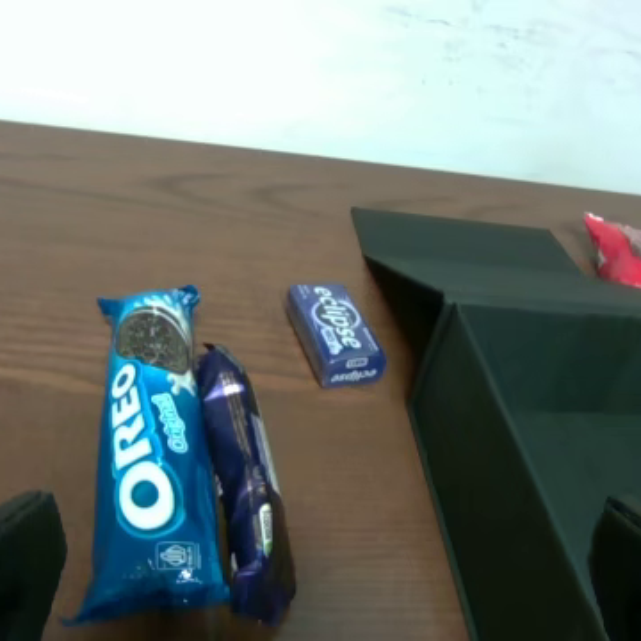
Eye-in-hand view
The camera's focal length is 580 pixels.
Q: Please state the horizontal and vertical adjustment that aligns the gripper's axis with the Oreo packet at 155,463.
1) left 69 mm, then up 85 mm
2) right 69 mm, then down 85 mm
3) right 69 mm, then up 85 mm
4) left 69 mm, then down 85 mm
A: 4
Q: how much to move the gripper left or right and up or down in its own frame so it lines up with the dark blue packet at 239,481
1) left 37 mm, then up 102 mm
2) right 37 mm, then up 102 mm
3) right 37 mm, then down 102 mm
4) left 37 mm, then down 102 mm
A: 4
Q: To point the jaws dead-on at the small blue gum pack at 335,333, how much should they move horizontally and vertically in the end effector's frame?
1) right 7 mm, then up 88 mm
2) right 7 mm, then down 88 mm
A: 2
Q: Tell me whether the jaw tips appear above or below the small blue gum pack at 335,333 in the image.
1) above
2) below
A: 2
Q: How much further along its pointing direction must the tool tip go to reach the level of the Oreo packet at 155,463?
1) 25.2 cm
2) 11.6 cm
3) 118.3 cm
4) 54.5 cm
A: 2
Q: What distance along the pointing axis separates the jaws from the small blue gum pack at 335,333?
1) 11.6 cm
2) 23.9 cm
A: 2
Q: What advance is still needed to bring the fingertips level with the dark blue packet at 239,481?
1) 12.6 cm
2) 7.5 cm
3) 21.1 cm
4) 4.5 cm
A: 1
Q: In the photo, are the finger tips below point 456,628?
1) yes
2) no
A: 2
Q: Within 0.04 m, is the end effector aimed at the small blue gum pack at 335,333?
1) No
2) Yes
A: 1
